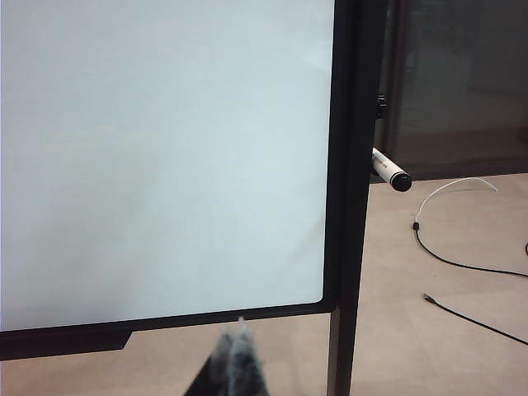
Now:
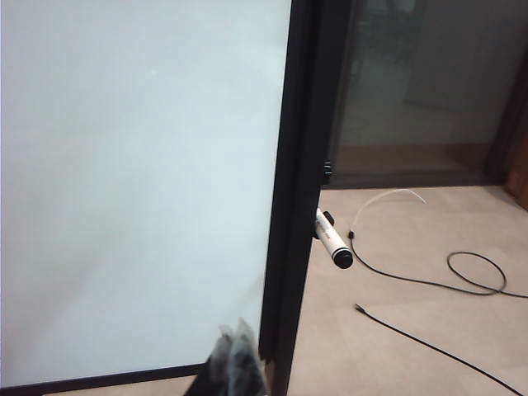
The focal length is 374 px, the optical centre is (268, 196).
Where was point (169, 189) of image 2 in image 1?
[234, 130]
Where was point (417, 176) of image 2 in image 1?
[487, 163]
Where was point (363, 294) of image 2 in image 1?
[432, 284]
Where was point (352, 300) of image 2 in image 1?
[421, 291]
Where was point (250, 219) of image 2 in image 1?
[308, 157]
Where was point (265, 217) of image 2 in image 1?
[322, 155]
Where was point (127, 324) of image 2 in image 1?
[202, 264]
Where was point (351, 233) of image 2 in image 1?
[415, 223]
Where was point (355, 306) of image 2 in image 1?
[425, 296]
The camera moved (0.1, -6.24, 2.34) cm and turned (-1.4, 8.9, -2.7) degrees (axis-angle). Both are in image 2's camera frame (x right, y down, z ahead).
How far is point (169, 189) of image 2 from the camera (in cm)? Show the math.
Same point in image 1: (234, 130)
Lens distortion: small
Without the rotation = (234, 130) rotated by (1.4, -8.9, 2.7) degrees = (177, 116)
Shift in y = 116 - 189 = -73 px
Pixels from centre = 116 - 196 = -80 px
Depth = (focal length * move down - pixels from centre * move ahead) / shift = (374 * (-6.24) - (-80) * 2.34) / (-73) = (-2333.76 - (-187.2)) / (-73) = -2146.56 / (-73) = 29.4 cm
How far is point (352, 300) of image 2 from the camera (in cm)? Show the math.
Same point in image 1: (421, 291)
Lens distortion: small
Without the rotation = (421, 291) rotated by (1.4, -8.9, 2.7) degrees = (352, 282)
Shift in y = 282 - 300 = -18 px
Pixels from centre = 282 - 196 = 86 px
Depth = (focal length * move down - pixels from centre * move ahead) / shift = (374 * (-6.24) - 86 * 2.34) / (-18) = (-2333.76 - 201.24) / (-18) = -2535 / (-18) = 140.8 cm
